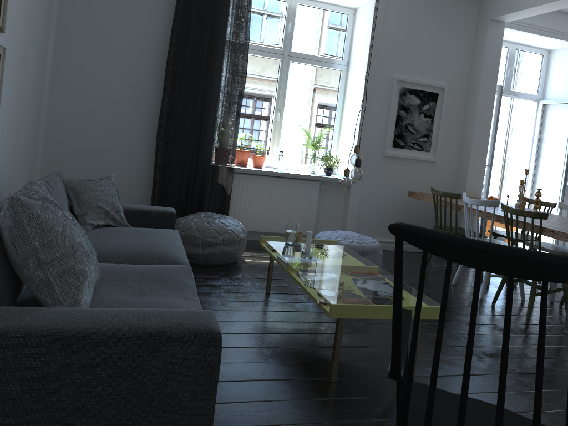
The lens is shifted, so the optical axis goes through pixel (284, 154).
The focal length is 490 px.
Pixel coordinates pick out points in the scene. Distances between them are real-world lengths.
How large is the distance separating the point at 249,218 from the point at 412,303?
10.9 feet

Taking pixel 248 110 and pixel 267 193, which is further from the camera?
pixel 248 110

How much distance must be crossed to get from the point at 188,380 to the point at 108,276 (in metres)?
0.91

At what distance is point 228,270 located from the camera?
3.99 metres

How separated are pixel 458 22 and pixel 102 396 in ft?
17.7

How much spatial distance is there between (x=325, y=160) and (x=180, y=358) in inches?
160

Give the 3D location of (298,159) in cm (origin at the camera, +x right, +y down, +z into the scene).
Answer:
(17, 6, 573)

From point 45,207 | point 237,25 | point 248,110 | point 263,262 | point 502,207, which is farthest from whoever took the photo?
point 248,110

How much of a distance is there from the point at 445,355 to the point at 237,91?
9.97 feet

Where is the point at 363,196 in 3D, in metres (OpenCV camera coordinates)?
(0.89, 0.47, 5.46)

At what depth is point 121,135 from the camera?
4695 mm

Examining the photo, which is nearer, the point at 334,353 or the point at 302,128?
the point at 334,353

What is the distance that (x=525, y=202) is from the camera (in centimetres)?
462

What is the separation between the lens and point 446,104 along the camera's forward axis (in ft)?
18.6

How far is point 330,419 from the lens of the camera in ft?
6.62

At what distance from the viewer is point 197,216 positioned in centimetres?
429

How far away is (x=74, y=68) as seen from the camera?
4.54 m

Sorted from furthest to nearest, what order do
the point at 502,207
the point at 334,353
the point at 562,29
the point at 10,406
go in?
the point at 562,29 > the point at 502,207 > the point at 334,353 > the point at 10,406

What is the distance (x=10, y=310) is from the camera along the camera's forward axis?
1.53m

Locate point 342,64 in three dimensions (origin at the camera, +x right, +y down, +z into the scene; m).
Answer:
(0.69, -1.08, 5.79)

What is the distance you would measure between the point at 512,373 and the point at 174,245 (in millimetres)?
2075

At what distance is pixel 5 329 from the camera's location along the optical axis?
1.41 meters

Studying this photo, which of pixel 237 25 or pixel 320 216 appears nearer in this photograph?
pixel 237 25
